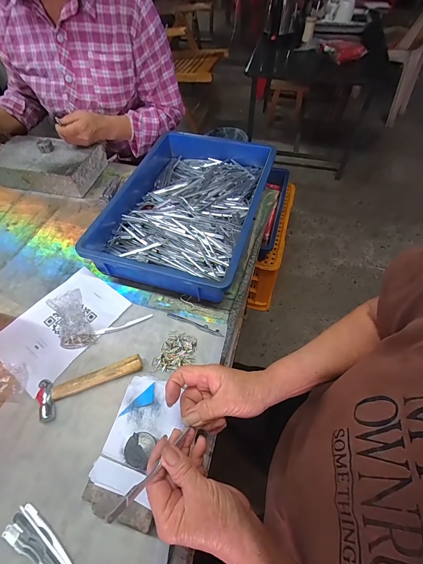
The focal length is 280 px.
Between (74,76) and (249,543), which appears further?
(74,76)

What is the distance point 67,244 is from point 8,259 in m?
0.119

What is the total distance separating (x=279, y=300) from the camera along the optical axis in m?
1.127

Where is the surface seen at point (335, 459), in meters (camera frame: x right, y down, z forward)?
(0.113, 0.161, 0.250)

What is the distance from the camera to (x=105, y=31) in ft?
2.134

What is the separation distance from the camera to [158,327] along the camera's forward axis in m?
0.495

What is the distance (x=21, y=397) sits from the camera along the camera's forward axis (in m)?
0.417

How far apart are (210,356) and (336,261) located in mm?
939

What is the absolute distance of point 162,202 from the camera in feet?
2.098

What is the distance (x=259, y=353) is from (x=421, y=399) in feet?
2.732

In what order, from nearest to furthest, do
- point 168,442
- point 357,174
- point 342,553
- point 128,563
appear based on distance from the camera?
point 342,553 → point 168,442 → point 128,563 → point 357,174

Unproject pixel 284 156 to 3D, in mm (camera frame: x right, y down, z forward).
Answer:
(385, -662, 1545)

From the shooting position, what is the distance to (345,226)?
1317 millimetres

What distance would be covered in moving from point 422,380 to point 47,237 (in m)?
0.677

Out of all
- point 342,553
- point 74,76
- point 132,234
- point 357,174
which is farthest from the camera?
point 357,174

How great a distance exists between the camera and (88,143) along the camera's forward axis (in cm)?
70.1

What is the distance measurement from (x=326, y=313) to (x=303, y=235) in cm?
40.3

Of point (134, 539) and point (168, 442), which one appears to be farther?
point (134, 539)

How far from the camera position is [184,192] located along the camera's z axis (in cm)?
66.7

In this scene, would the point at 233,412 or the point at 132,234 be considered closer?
the point at 233,412

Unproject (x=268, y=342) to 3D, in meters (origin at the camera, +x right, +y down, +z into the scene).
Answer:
(0.212, 0.225, 1.041)

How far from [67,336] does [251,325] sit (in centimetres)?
73.4

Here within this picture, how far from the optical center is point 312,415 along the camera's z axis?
323 mm
